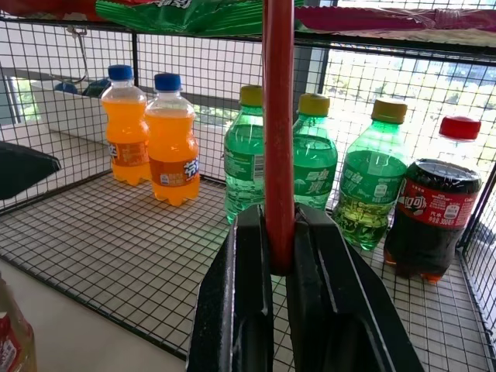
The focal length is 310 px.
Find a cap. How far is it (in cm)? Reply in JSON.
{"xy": [390, 110], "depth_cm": 28.4}
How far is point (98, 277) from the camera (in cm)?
27.6
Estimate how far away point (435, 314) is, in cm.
26.4
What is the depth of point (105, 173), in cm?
47.1
